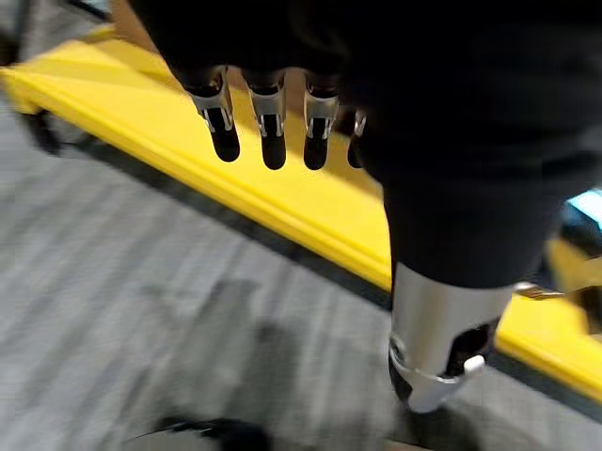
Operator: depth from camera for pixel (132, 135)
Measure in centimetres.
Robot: Approximately 48.0 centimetres.
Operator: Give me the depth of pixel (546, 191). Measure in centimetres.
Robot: About 8.3 centimetres.
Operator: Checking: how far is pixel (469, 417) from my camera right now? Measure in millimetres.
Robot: The depth is 496 millimetres.
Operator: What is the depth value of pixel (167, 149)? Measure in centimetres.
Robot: Roughly 47.8 centimetres from the viewpoint.
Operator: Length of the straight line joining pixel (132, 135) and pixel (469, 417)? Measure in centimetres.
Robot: Looks like 75.4 centimetres.
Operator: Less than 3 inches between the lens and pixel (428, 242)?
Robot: no
